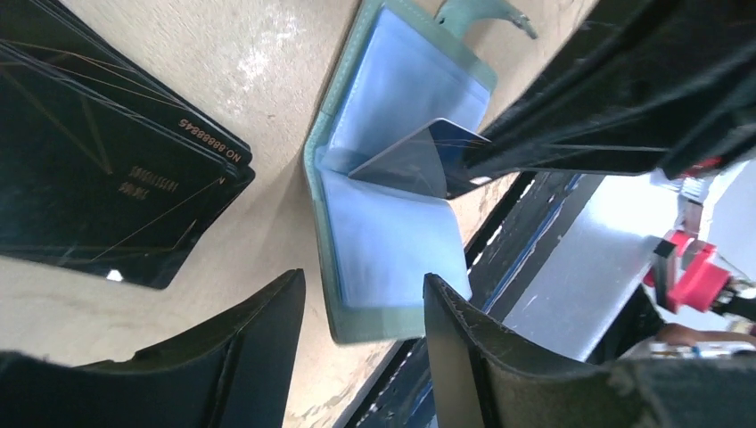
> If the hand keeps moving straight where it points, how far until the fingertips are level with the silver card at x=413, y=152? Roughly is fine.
About 5 cm.
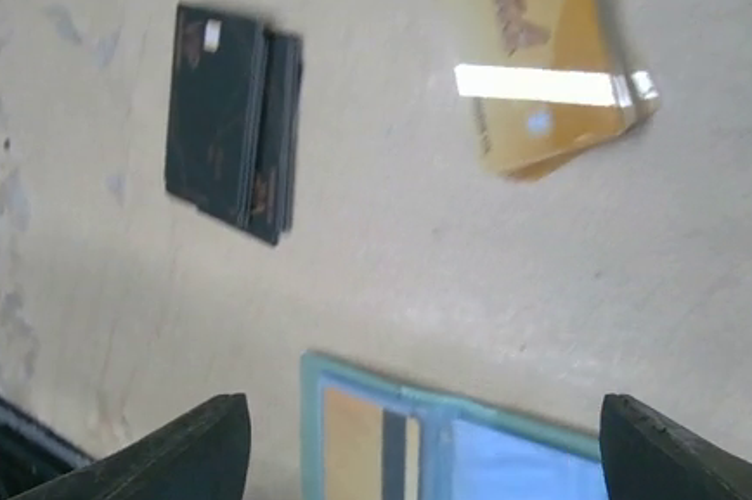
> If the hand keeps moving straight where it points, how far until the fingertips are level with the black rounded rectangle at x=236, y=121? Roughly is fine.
About 20 cm.
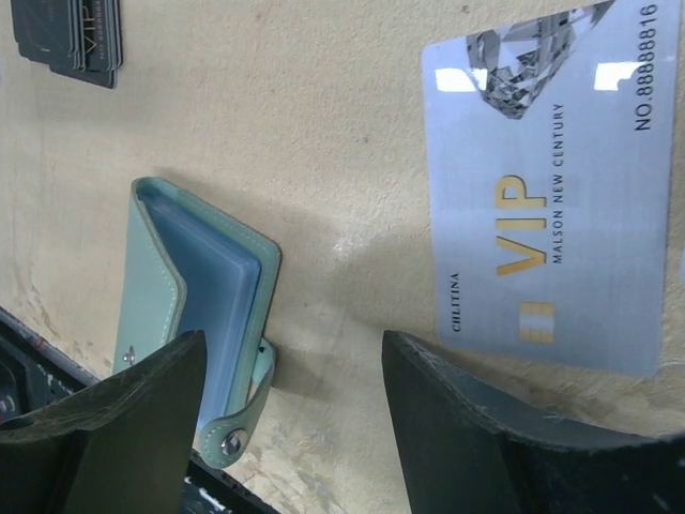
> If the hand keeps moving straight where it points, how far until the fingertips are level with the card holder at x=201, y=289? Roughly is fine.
About 4 cm.
